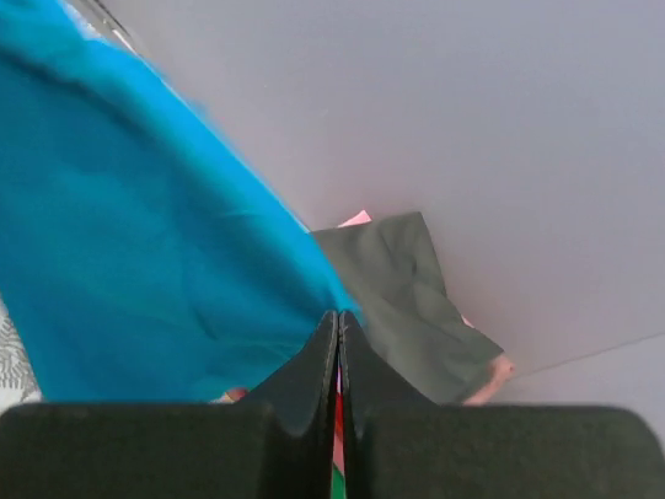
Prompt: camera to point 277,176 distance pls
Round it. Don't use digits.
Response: Seventy-three centimetres.

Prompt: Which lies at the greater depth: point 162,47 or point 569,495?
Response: Point 162,47.

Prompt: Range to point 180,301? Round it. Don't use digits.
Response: Twenty-one centimetres.

